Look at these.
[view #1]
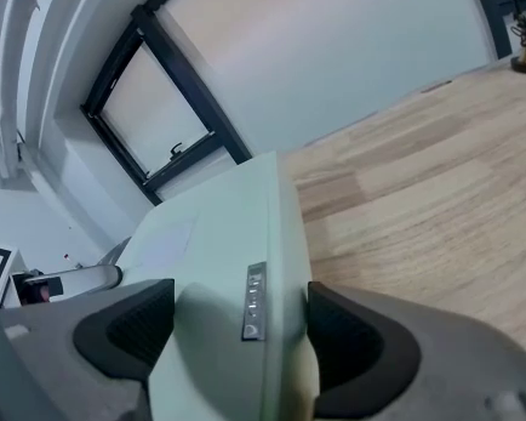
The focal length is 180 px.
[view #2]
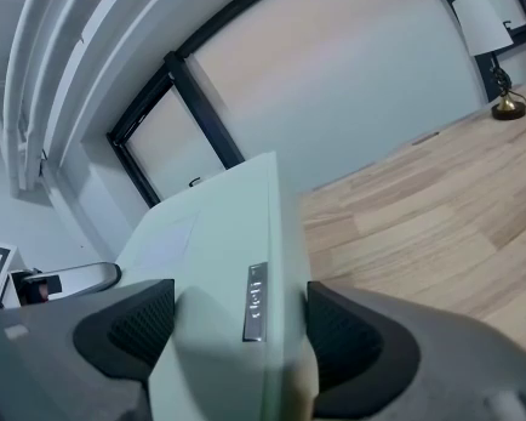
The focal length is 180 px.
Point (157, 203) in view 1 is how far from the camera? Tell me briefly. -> Point (157, 203) in view 1 sits about 132.2cm away.
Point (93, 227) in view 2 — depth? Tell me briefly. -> The camera is 131.6cm from point (93, 227) in view 2.
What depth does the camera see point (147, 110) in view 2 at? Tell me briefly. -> Roughly 98.8cm.
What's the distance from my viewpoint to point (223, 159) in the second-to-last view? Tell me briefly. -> It's 104.3cm away.
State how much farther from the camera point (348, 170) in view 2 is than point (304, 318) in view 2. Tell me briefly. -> Roughly 87.9cm.
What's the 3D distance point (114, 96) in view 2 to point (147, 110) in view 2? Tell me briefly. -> Around 23.9cm.
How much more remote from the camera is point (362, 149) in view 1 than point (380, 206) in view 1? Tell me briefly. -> It's 11.8cm farther away.
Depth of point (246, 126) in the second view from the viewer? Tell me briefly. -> 97.6cm.
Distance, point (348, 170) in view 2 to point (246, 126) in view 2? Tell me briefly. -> Approximately 62.1cm.
